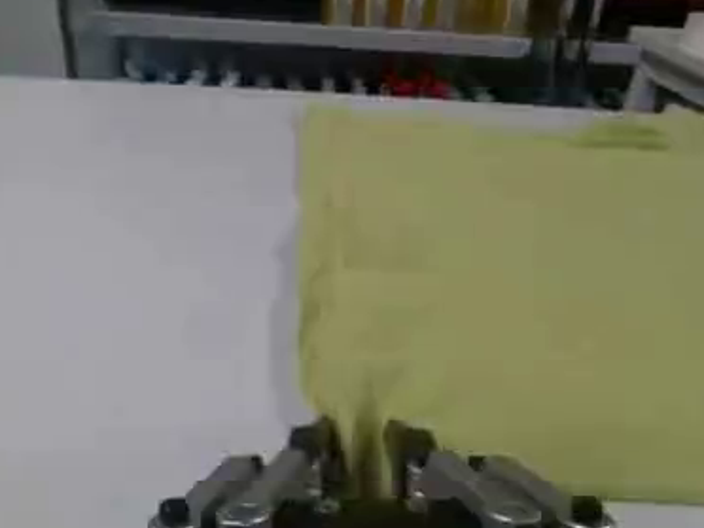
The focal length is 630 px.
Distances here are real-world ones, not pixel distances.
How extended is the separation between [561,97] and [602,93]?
0.26m

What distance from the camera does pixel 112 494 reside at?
0.655 feet

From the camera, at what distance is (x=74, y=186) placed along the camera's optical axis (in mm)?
385

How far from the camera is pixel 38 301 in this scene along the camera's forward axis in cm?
28.2

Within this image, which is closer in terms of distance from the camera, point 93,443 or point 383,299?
point 93,443

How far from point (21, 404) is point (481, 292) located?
215 millimetres

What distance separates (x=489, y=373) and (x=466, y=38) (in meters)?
1.18

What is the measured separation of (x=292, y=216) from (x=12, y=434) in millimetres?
211

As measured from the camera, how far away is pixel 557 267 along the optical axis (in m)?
0.35

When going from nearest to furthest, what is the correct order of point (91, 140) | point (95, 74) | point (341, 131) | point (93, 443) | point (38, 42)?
point (93, 443) < point (91, 140) < point (341, 131) < point (95, 74) < point (38, 42)

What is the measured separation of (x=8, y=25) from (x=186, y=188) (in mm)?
1711

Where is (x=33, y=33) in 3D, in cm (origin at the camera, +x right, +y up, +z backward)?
(-91.1, 65.8, -176.1)

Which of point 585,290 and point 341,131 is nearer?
point 585,290

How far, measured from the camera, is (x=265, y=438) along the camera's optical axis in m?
0.23

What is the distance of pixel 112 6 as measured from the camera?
1.22m

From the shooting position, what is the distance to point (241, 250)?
0.34 meters

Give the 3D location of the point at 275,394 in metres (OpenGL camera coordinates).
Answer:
(-0.031, -0.053, -0.250)

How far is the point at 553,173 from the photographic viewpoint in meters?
0.48

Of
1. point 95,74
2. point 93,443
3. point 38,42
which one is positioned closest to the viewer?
point 93,443

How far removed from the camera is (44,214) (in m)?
0.35

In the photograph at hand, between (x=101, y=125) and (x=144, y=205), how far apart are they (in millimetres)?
141

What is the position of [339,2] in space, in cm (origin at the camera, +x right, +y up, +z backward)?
(-2.7, 52.1, -127.2)
